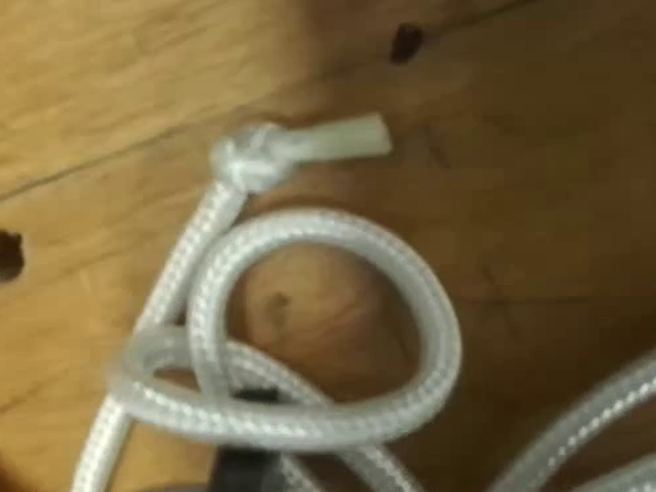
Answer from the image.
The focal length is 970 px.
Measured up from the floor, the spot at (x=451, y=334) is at 0.0 cm.
